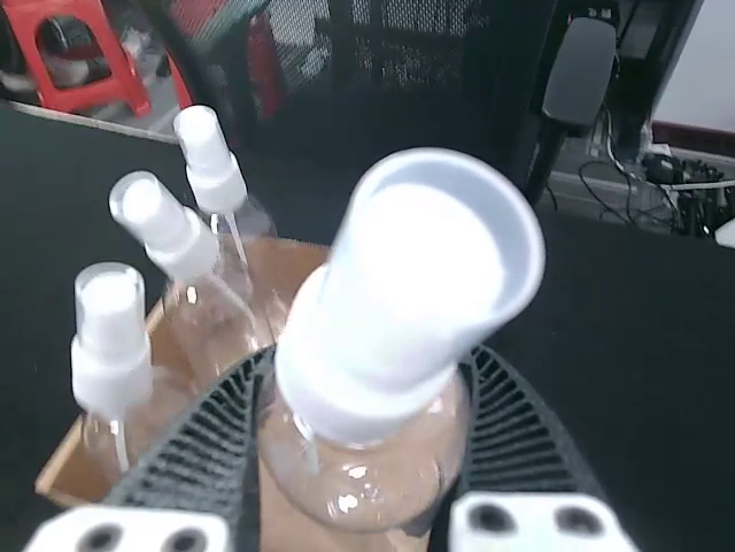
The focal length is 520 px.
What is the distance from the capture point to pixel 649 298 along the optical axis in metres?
0.304

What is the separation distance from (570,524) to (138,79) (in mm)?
1658

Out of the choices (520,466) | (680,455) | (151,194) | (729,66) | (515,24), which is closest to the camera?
(520,466)

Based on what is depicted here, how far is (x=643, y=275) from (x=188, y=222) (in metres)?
0.264

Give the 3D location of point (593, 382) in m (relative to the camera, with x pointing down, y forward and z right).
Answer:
(0.059, 0.274, 0.122)

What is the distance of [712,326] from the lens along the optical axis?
0.951 ft

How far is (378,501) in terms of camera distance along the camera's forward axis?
0.327 feet

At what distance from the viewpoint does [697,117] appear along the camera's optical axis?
135.5 centimetres

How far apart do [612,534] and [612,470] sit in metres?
0.197

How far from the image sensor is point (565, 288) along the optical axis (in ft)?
1.026

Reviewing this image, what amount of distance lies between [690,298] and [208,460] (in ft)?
0.992

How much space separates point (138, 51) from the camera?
1674 millimetres

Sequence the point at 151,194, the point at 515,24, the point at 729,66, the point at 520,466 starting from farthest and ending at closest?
1. the point at 729,66
2. the point at 515,24
3. the point at 151,194
4. the point at 520,466

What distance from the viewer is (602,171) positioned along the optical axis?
1347mm

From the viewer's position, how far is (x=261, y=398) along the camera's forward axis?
0.109 meters

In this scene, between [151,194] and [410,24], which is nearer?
[151,194]

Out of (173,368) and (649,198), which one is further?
(649,198)

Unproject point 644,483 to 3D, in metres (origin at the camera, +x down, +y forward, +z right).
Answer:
(0.098, 0.242, 0.131)

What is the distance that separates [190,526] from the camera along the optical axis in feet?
0.252

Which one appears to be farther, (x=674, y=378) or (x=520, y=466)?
(x=674, y=378)

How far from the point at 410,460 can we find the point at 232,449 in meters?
0.033

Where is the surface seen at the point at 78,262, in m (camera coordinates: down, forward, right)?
(-0.005, 0.353, -0.190)

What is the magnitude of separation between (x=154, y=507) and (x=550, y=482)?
6.4 centimetres
